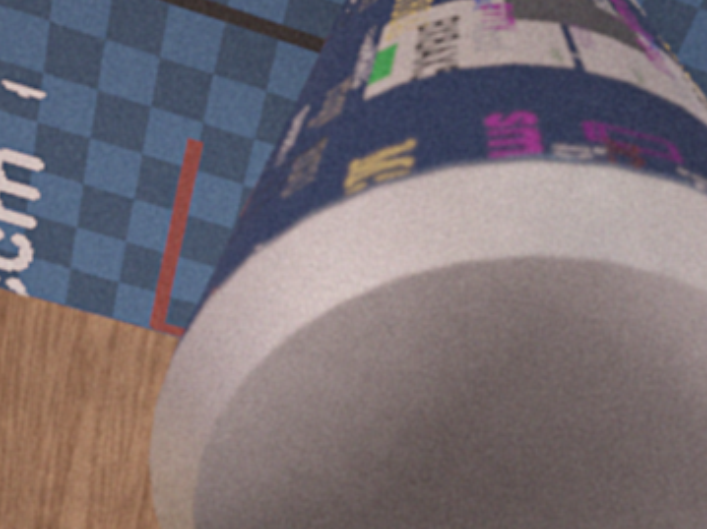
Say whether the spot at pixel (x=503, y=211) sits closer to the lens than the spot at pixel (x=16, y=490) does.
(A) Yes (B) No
A

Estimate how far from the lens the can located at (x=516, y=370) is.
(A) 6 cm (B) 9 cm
A

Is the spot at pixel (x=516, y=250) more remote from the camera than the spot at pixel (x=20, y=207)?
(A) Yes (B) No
B

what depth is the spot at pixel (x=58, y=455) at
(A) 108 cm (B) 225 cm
A

